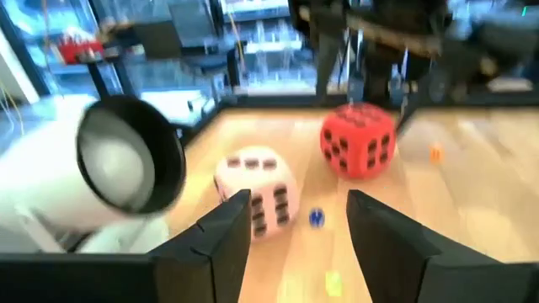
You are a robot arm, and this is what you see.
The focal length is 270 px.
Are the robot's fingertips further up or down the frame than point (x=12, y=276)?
In the frame, the robot's fingertips appear further up.

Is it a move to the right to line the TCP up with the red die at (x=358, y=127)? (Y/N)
Y

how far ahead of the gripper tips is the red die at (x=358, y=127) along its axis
The gripper's remaining advance to be level with the red die at (x=358, y=127) is 25.1 centimeters.

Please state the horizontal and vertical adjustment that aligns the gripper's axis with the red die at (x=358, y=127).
The in-plane displacement from the gripper axis to the red die at (x=358, y=127) amounts to 10.2 centimeters to the right and 3.3 centimeters down.

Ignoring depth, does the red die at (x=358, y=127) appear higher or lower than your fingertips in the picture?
The red die at (x=358, y=127) is higher in the picture.

